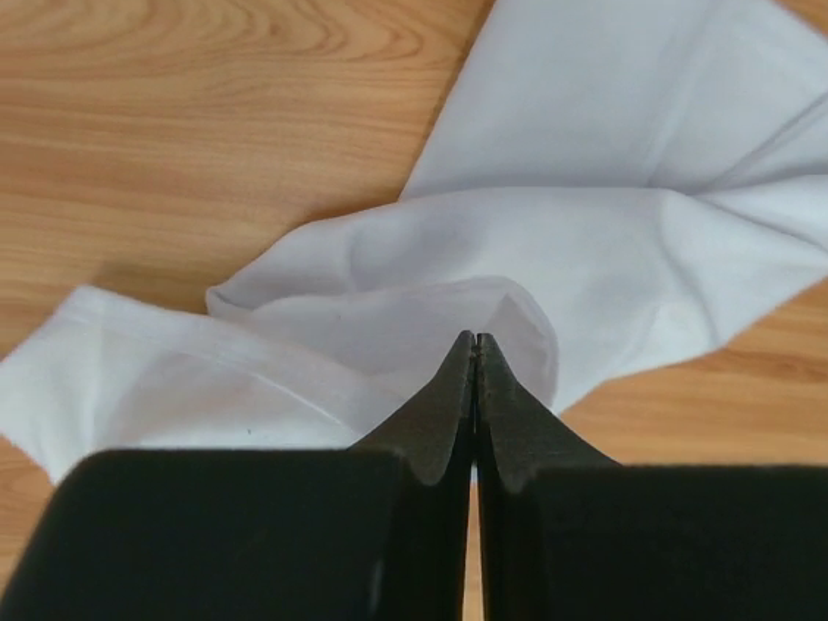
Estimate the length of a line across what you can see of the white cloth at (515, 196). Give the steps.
Real size ≈ 37.0 cm
Edges: (42, 465), (809, 30)
Size in pixels = sqrt((809 - 42)^2 + (465 - 30)^2) = 882 px
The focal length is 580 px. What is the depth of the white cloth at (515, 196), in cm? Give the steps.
Depth = focal length * real size / size in pixels = 580 * 37.0 / 882 = 24.3 cm
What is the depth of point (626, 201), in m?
0.234
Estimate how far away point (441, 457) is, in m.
0.075
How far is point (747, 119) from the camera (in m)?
0.253
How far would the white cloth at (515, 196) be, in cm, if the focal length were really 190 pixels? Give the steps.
Depth = focal length * real size / size in pixels = 190 * 37.0 / 882 = 8.0 cm
